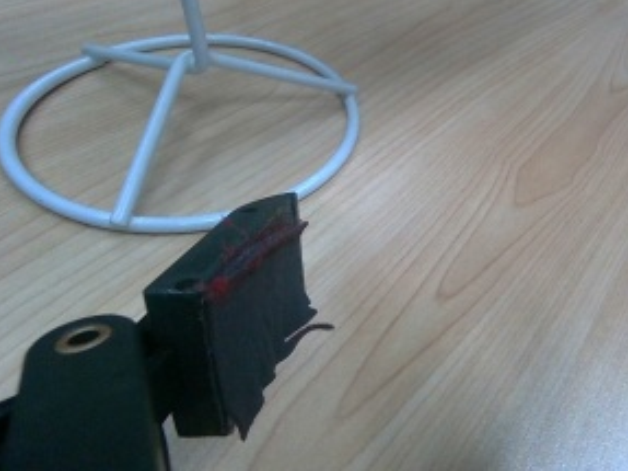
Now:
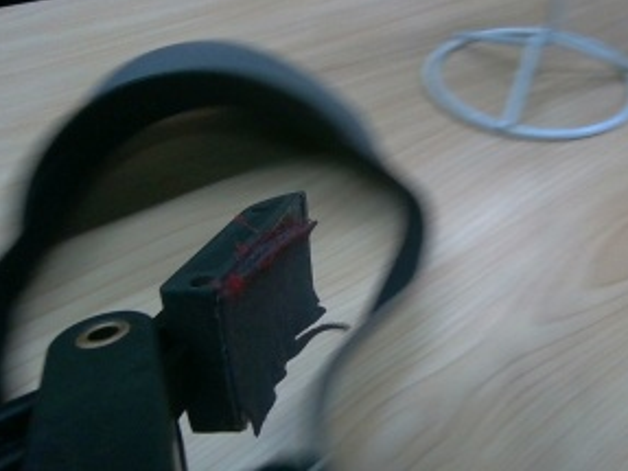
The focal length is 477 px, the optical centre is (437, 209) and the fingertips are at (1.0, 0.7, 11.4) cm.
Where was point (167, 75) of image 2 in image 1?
out of view
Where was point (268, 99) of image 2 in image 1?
out of view
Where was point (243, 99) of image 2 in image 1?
out of view
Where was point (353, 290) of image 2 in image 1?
out of view
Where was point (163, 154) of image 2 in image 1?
out of view
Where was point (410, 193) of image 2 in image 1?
out of view
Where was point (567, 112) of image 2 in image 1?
[247, 172]
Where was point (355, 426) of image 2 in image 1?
out of view
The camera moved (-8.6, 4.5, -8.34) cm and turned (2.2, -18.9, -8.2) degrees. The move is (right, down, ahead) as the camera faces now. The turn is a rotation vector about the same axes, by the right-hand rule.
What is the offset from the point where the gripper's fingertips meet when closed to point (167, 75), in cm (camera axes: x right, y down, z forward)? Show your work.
In image 1: out of view, so can't triangulate
Estimated depth: about 17.4 cm
Right of the camera: about -10.0 cm
Down from the camera: about -4.9 cm
Offset = (right, down, depth) - fingertips = (-10.0, -4.9, 17.4) - (1.0, 0.7, 11.4) = (-11.0, -5.6, 6.0) cm
Between the fingers? no
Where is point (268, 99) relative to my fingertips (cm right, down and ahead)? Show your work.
In image 1: out of view, so can't triangulate
Estimated depth: about 20.1 cm
Right of the camera = (x - centre x) * depth / focal length = (268 - 437) * 20.1 / 477 = -7.1 cm
Down from the camera = (y - centre y) * depth / focal length = (99 - 209) * 20.1 / 477 = -4.6 cm
Offset = (right, down, depth) - fingertips = (-7.1, -4.6, 20.1) - (1.0, 0.7, 11.4) = (-8.1, -5.3, 8.7) cm
Between the fingers? no
